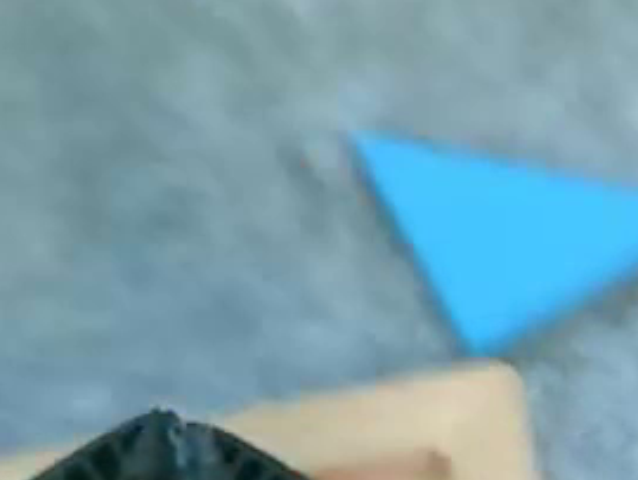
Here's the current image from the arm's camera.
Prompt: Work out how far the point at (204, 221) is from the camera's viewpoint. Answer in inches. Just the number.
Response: 7.4

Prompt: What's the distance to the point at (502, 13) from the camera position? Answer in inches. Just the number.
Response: 6.7

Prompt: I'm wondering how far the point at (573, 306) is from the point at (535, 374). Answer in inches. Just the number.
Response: 0.4

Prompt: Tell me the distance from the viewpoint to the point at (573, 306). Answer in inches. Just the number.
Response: 6.2

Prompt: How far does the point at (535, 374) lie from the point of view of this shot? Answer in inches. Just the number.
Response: 6.2

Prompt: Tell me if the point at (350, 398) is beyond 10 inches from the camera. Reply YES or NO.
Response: NO

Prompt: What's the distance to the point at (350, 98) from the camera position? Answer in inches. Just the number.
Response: 7.0

